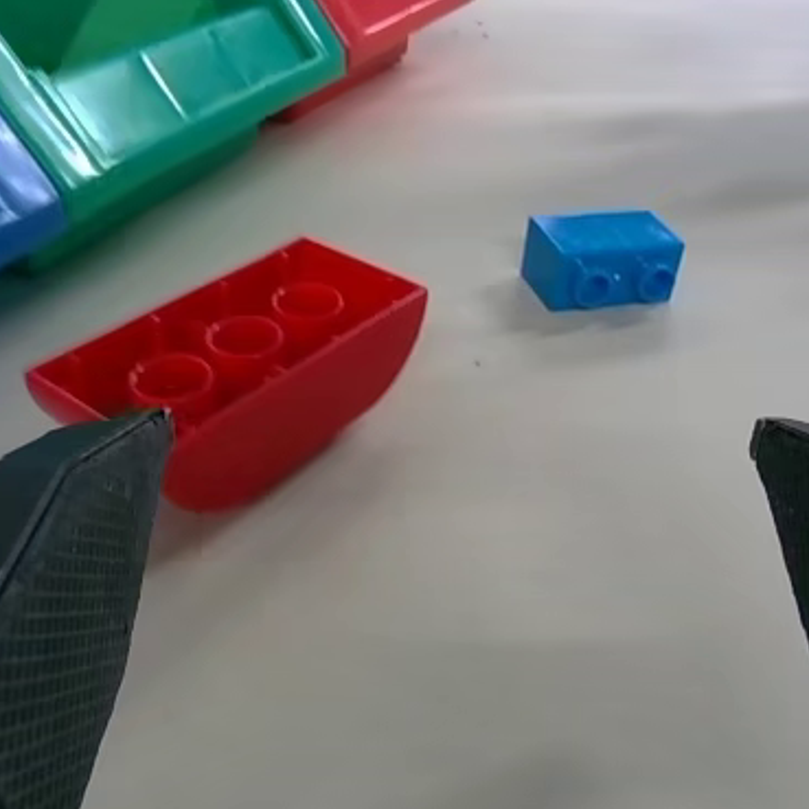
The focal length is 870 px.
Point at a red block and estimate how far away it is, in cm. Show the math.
Position in the image: (244, 373)
Opposite edges: (201, 286), (291, 472)
Size in pixels = sqrt((291 - 201)**2 + (472 - 286)**2) = 207 px
Physical size ~ 3.7 cm
Depth = focal length * physical size / size in pixels = 870 * 3.7 / 207 = 15.6 cm
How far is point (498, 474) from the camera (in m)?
0.160
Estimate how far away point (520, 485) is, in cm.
15.7
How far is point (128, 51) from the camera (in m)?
0.204
